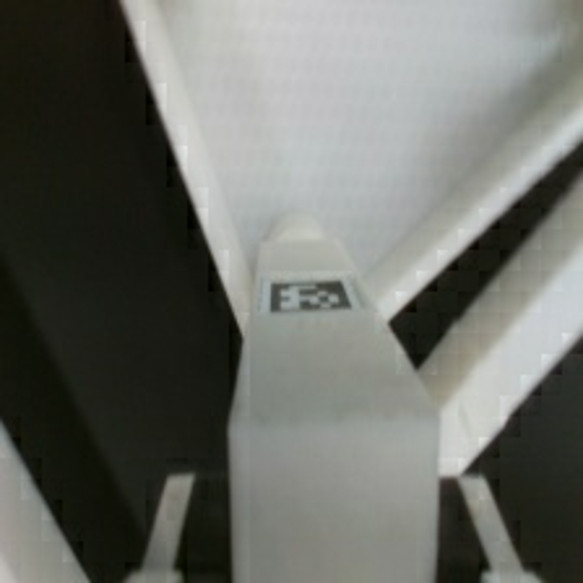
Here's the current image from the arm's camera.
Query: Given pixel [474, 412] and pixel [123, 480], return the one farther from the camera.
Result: Pixel [123, 480].
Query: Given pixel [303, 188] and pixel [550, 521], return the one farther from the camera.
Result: Pixel [550, 521].
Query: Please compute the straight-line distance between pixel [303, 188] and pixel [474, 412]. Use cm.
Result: ~9.6 cm.
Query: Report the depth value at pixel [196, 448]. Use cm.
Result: ~21.2 cm.
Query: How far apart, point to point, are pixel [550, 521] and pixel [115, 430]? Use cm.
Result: ~23.3 cm.
